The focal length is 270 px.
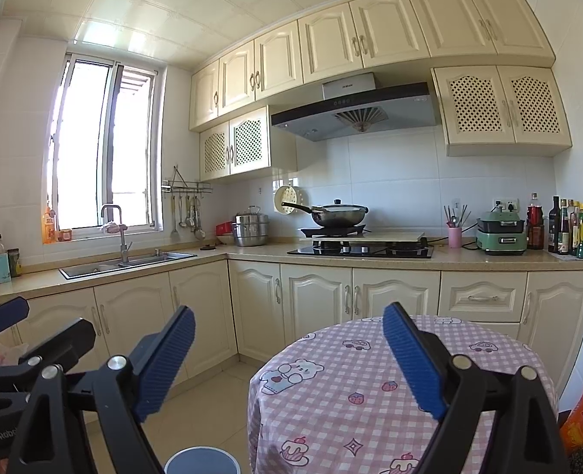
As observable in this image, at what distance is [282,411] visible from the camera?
13.68 inches

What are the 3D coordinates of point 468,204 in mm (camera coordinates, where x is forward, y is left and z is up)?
(1315, -1050, 191)

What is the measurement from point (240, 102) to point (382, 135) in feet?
3.223

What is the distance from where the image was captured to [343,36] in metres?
1.189

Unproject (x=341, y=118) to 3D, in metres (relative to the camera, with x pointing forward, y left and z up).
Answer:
(1.364, -0.278, 0.662)

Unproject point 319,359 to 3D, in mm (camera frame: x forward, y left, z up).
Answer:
(508, -59, -254)

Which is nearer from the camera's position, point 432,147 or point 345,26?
point 345,26

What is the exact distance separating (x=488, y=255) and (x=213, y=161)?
6.457ft

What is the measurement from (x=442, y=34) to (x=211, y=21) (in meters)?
1.435

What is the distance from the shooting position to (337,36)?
1.208m

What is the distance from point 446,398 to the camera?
2.51 inches

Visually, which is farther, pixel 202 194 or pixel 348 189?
pixel 202 194

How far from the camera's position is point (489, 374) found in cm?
6.4

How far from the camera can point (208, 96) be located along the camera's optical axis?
1.837 m

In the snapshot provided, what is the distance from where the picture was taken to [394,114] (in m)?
1.261

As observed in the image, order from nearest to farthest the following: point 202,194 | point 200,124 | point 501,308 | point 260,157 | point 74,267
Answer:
point 501,308
point 74,267
point 260,157
point 200,124
point 202,194

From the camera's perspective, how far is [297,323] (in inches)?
54.78

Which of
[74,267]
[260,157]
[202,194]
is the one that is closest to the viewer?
[74,267]

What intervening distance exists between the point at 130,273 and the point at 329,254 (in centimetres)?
98.2

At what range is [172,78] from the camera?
1797mm

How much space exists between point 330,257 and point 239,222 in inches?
34.69

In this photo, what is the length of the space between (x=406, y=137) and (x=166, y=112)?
1.791m

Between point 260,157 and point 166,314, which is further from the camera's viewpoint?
point 260,157
